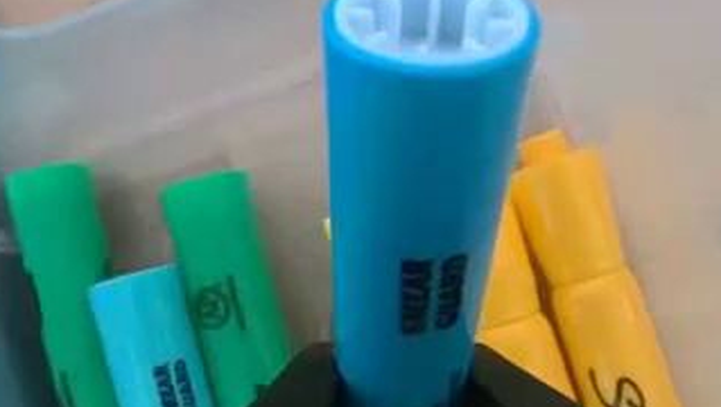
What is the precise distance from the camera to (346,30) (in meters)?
0.064

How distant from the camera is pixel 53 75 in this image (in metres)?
0.172

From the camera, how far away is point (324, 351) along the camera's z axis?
0.102 meters

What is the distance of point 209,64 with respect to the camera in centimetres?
16.9

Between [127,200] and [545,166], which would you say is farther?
[127,200]

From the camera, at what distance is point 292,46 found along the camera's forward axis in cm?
16.7

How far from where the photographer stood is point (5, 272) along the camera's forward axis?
16.7 centimetres

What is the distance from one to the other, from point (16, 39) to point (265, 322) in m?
0.092

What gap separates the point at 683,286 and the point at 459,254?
0.330ft

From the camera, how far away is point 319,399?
84 mm

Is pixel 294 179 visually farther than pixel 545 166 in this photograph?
Yes

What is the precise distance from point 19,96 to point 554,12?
0.408 feet

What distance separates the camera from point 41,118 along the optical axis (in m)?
0.172

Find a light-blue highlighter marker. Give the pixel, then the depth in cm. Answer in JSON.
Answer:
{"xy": [414, 272], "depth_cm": 7.5}

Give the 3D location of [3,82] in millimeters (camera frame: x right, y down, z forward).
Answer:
(-85, -29, 173)

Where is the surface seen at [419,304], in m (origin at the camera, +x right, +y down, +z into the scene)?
(0.006, 0.011, 0.077)

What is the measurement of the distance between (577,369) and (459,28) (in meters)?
0.092
